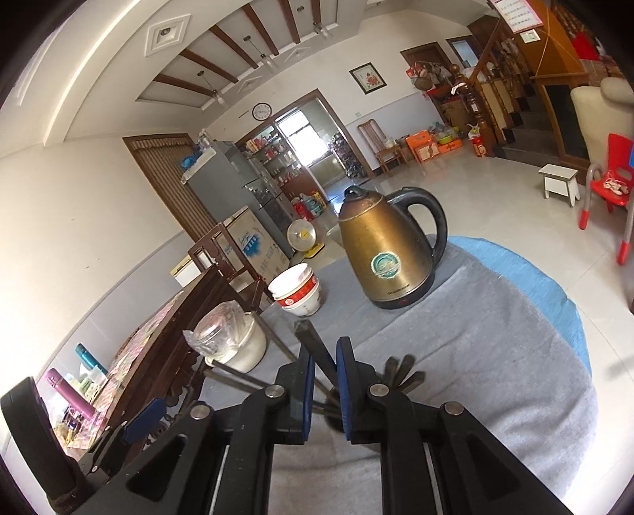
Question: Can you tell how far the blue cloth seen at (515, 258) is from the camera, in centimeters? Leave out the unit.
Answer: 34.8

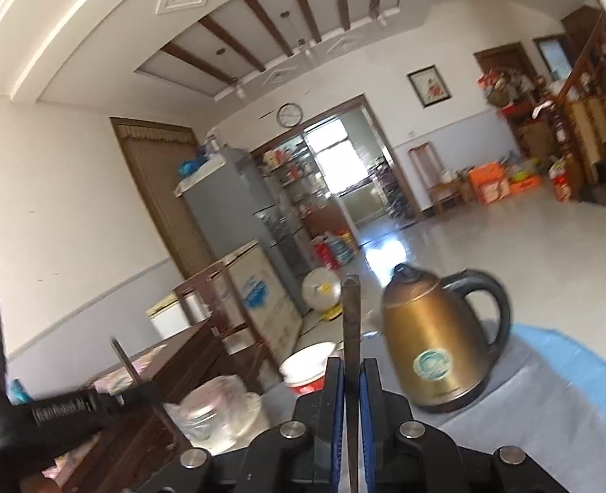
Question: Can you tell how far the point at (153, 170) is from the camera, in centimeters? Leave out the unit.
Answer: 283.0

